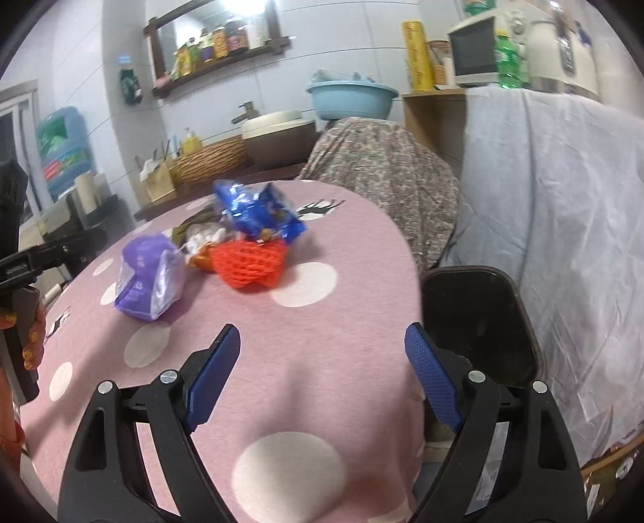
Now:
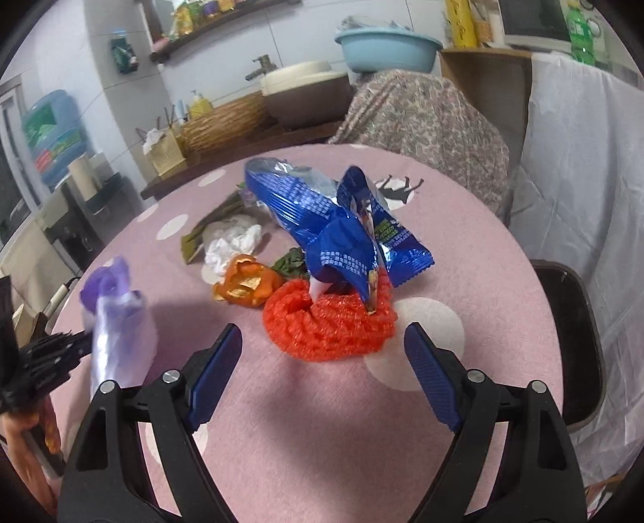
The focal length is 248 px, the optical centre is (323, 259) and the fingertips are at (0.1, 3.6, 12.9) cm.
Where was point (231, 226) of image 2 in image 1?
[206, 228]
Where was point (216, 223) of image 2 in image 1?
[196, 224]
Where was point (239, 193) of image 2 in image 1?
[213, 205]
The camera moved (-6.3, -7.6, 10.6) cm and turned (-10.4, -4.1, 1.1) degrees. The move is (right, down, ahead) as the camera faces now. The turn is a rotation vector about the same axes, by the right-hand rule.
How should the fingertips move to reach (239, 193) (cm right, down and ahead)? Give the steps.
Same point in image 1: (213, 205)
Lens distortion: too large to triangulate
Depth by eye ≈ 22.5 cm
Right of the camera ≈ -8.1 cm
Down from the camera ≈ -6.4 cm
From the fingertips = (right, down, depth) − fingertips = (-8.1, -6.4, 22.5) − (0.1, 3.6, 12.9) = (-8.2, -10.0, 9.6) cm
Is that point where the fingertips would close? no
